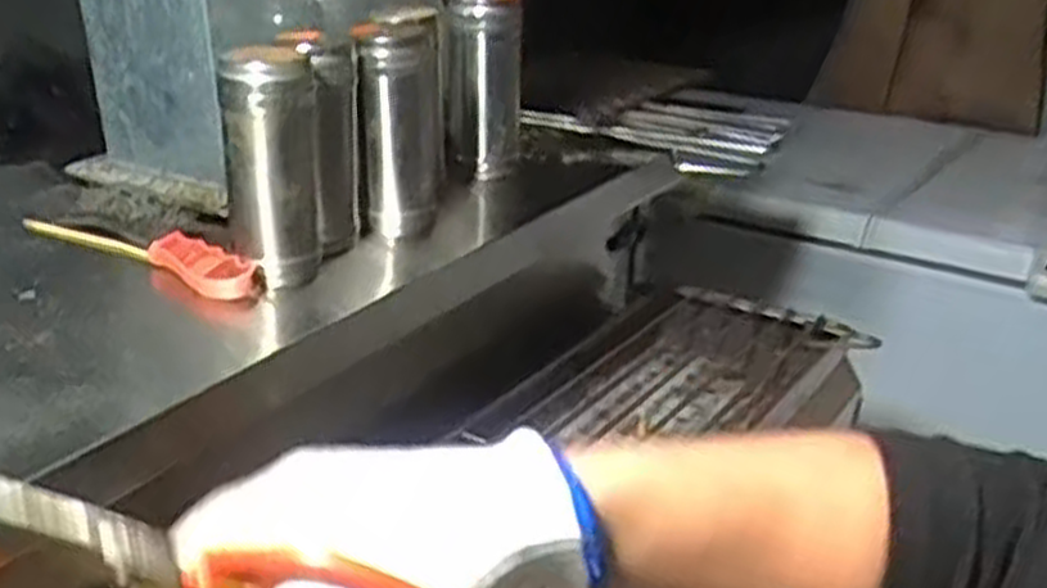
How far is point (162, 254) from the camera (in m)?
0.750
